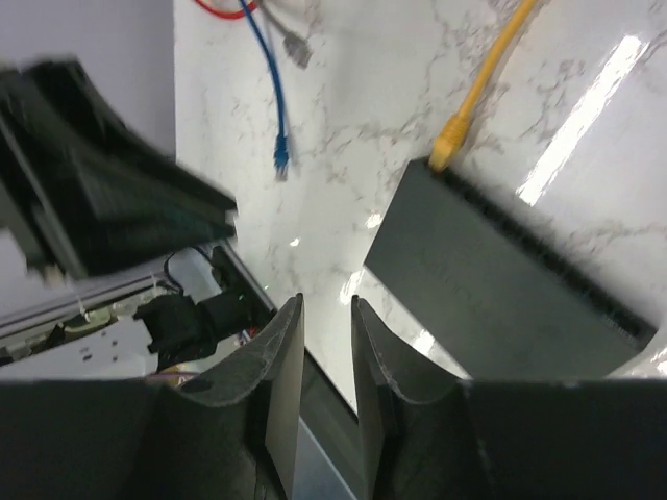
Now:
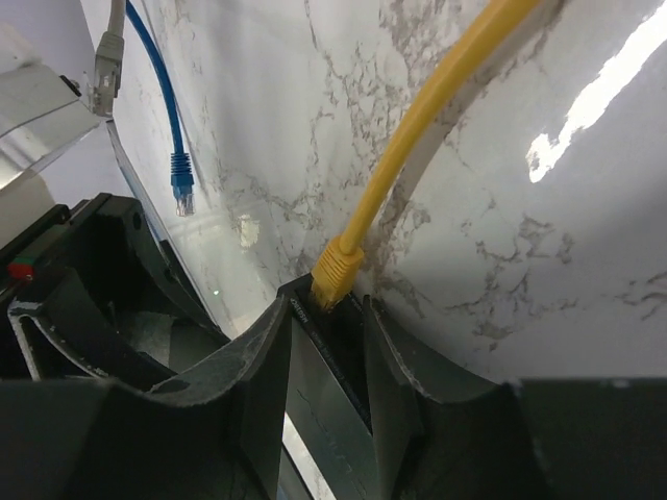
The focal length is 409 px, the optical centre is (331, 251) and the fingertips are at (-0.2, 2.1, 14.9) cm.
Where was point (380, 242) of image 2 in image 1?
[474, 119]
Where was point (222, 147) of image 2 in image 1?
[333, 115]
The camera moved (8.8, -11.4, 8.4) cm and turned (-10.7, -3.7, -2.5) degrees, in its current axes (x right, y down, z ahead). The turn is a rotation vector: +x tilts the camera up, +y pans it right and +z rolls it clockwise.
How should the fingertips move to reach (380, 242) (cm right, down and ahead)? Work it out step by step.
In image 1: (474, 119)
Lens distortion: small
Without the rotation = (474, 119) rotated by (10.7, 3.7, 2.5) degrees = (526, 31)
Parallax in y = 31 - 242 = -211 px
Pixels from centre = 31 - 251 = -220 px
Depth = (focal length × move down - pixels from centre × move ahead) / parallax = (409 × (-11.4) - (-220) × 8.4) / (-211) = (-4662.6 - (-1848)) / (-211) = -2814.6 / (-211) = 13.3 cm
Right of the camera = (x - centre x) × depth / focal length = (380 - 331) × 13.3 / 409 = 1.6 cm
Down from the camera = (y - centre y) × depth / focal length = (242 - 251) × 13.3 / 409 = -0.3 cm
From the fingertips = (right, down, depth) - fingertips = (1.6, -0.3, 13.3) - (-0.2, 2.1, 14.9) = (1.8, -2.4, -1.6) cm
Would closing now pinch that exact spot? no
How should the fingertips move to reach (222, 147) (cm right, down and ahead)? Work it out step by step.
In image 1: (333, 115)
Lens distortion: small
Without the rotation = (333, 115) rotated by (10.7, 3.7, 2.5) degrees = (369, 24)
Parallax in x = 369 - 222 = 147 px
Pixels from centre = 369 - 331 = 38 px
Depth = (focal length × move right - pixels from centre × move ahead) / parallax = (409 × 8.8 - 38 × 8.4) / 147 = (3599.2 - 319.2) / 147 = 3280 / 147 = 22.3 cm
Right of the camera = (x - centre x) × depth / focal length = (222 - 331) × 22.3 / 409 = -5.9 cm
Down from the camera = (y - centre y) × depth / focal length = (147 - 251) × 22.3 / 409 = -5.7 cm
From the fingertips = (right, down, depth) - fingertips = (-5.9, -5.7, 22.3) - (-0.2, 2.1, 14.9) = (-5.7, -7.8, 7.4) cm
Would closing now pinch that exact spot? no
